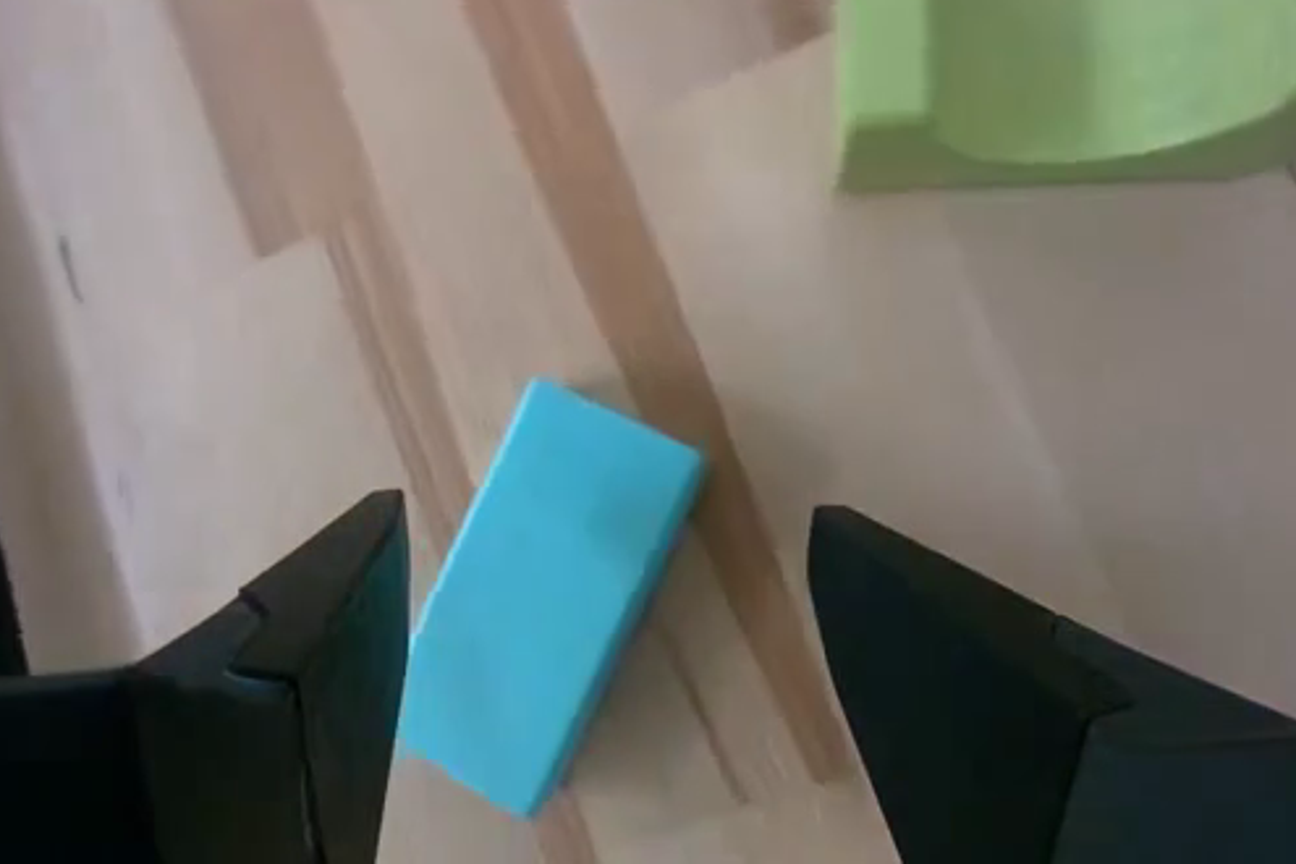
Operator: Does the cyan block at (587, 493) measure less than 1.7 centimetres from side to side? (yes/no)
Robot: no
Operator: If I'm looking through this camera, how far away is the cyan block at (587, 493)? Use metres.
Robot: Looks like 0.13 metres.
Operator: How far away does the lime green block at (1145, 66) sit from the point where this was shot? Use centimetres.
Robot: Roughly 11 centimetres from the viewpoint.
